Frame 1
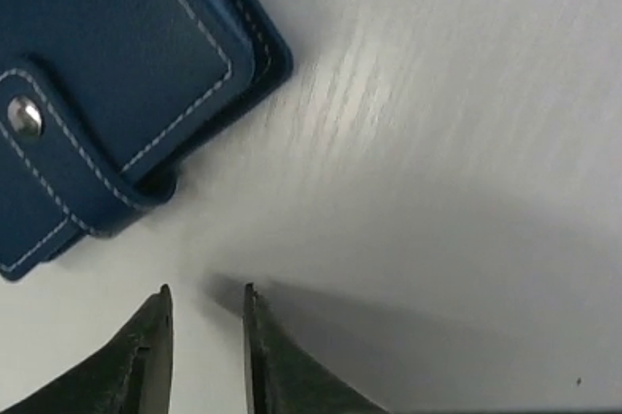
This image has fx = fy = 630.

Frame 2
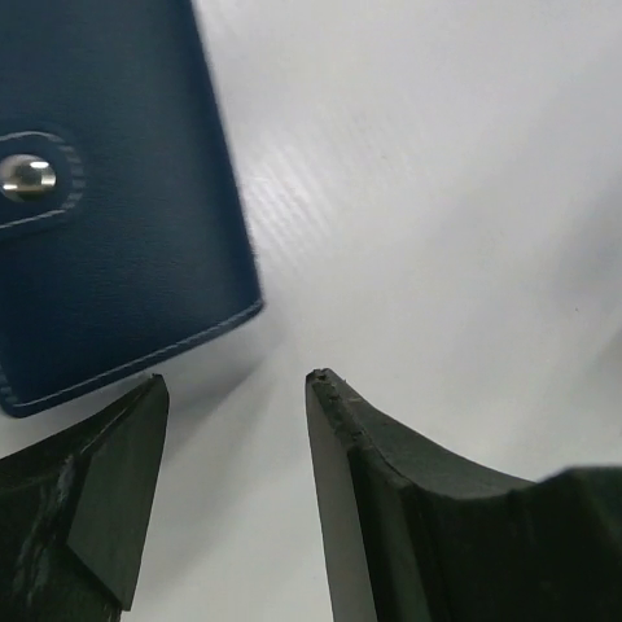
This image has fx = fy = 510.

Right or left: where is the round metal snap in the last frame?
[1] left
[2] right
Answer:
1
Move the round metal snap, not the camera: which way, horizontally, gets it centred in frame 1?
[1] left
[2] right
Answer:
2
